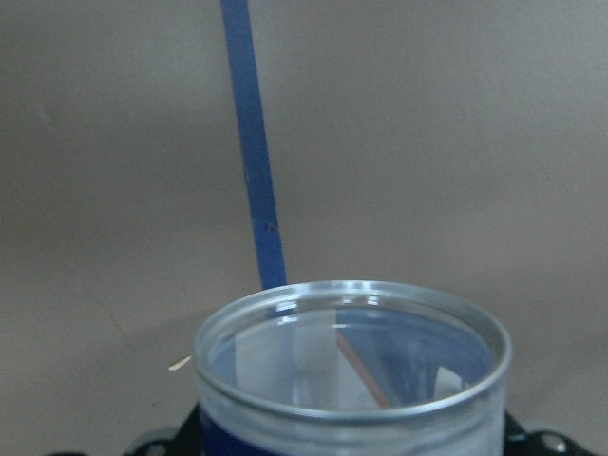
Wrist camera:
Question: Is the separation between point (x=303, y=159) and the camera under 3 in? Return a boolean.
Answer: False

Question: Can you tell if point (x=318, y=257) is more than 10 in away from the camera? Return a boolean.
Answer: False

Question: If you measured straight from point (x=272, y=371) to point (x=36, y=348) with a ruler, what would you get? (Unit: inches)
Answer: 3.5 in.

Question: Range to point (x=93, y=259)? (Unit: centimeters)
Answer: 16.6 cm.

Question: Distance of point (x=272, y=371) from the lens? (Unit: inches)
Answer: 6.7 in.

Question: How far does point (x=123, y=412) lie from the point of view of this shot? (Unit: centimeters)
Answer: 17.2 cm.

